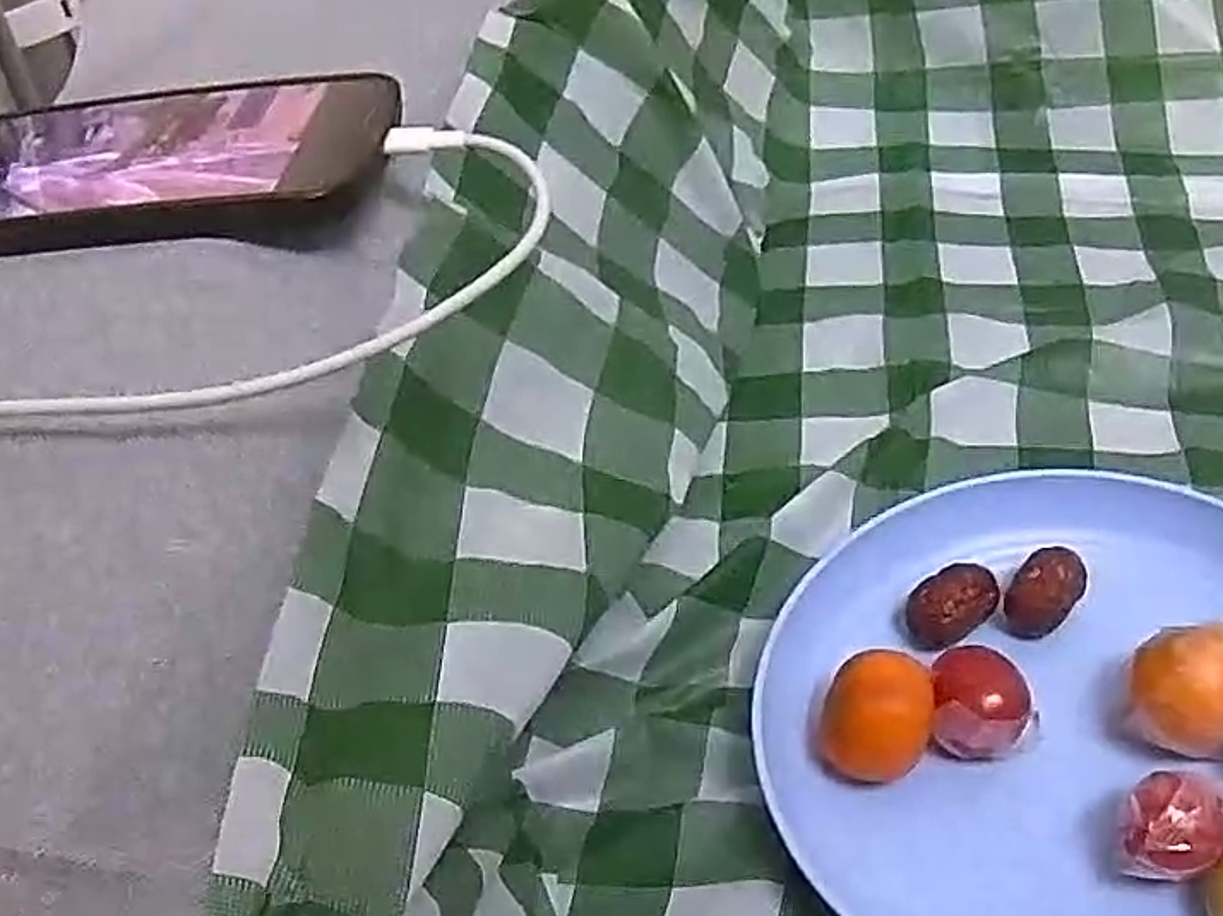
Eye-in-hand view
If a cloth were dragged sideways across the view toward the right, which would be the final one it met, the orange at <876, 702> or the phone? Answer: The orange
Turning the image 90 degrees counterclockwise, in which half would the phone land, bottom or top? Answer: Bottom
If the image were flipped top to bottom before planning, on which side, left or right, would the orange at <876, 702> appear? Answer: Right
